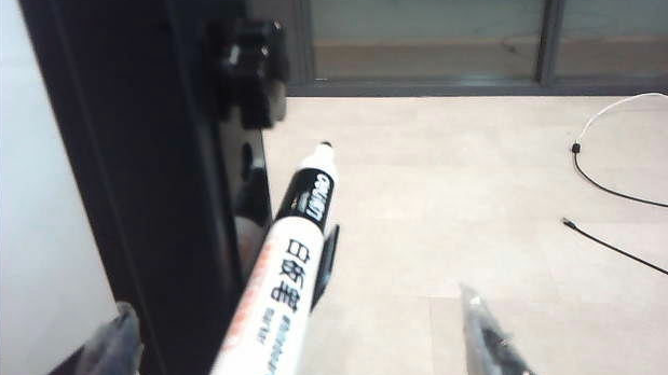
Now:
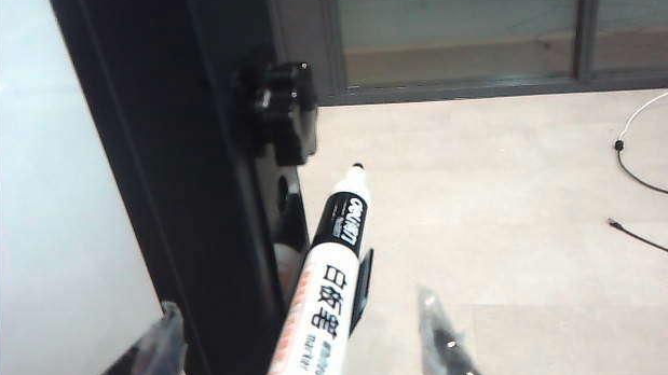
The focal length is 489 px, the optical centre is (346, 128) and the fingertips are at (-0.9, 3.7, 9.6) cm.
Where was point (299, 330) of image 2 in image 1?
[257, 303]
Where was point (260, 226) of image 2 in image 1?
[221, 195]
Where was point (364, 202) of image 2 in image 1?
[331, 179]
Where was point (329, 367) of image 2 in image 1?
[287, 342]
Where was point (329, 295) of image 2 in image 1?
[291, 269]
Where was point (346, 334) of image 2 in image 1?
[308, 309]
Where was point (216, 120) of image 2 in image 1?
[178, 72]
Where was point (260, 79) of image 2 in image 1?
[228, 35]
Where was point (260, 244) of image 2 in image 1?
[220, 214]
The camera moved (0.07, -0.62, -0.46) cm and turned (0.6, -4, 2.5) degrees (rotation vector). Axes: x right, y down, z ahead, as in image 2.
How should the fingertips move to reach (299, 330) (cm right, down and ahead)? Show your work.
In image 1: (257, 303)
Lens distortion: small
Without the rotation = (257, 303) rotated by (-0.6, 4, -2.5) degrees = (299, 310)
Disparity in y = 310 − 330 = -20 px
Pixels from centre = 310 − 128 = 182 px
Depth = (focal length × move down − pixels from centre × move ahead) ÷ disparity = (489 × (-0.62) − 182 × (-0.46)) ÷ (-20) = (-303.18 − (-83.72)) ÷ (-20) = -219.46 ÷ (-20) = 11.0 cm
Right of the camera = (x − centre x) × depth ÷ focal length = (299 − 346) × 11.0 ÷ 489 = -1.1 cm
Down from the camera = (y − centre y) × depth ÷ focal length = (330 − 128) × 11.0 ÷ 489 = 4.5 cm
From the fingertips = (right, down, depth) − fingertips = (-1.1, 4.5, 11.0) − (-0.9, 3.7, 9.6) = (-0.2, 0.8, 1.4) cm
Between the fingers? maybe
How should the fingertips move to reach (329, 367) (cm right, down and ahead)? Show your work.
In image 1: (287, 342)
Lens distortion: small
Without the rotation = (287, 342) rotated by (-0.6, 4, -2.5) degrees = (331, 349)
Disparity in y = 349 − 367 = -18 px
Pixels from centre = 349 − 128 = 221 px
Depth = (focal length × move down − pixels from centre × move ahead) ÷ disparity = (489 × (-0.62) − 221 × (-0.46)) ÷ (-18) = (-303.18 − (-101.66)) ÷ (-18) = -201.52 ÷ (-18) = 11.2 cm
Right of the camera = (x − centre x) × depth ÷ focal length = (329 − 346) × 11.2 ÷ 489 = -0.4 cm
Down from the camera = (y − centre y) × depth ÷ focal length = (367 − 128) × 11.2 ÷ 489 = 5.5 cm
From the fingertips = (right, down, depth) − fingertips = (-0.4, 5.5, 11.2) − (-0.9, 3.7, 9.6) = (0.5, 1.8, 1.6) cm
Between the fingers? no
